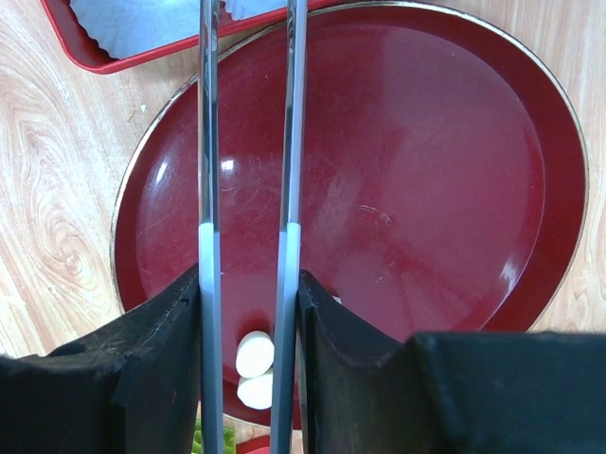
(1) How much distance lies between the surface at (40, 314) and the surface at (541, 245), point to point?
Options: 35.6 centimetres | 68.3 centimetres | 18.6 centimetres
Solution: 35.6 centimetres
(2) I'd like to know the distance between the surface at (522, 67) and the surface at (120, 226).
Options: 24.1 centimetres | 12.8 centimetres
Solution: 24.1 centimetres
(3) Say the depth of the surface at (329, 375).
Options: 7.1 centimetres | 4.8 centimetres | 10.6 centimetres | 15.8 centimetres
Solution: 7.1 centimetres
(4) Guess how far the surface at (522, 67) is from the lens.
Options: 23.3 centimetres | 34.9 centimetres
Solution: 23.3 centimetres
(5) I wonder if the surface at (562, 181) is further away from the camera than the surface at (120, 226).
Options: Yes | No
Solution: Yes
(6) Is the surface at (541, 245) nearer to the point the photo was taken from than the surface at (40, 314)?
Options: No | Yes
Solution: No
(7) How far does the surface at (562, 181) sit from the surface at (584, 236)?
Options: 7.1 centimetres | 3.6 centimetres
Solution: 7.1 centimetres
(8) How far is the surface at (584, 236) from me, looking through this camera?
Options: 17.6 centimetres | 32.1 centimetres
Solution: 32.1 centimetres
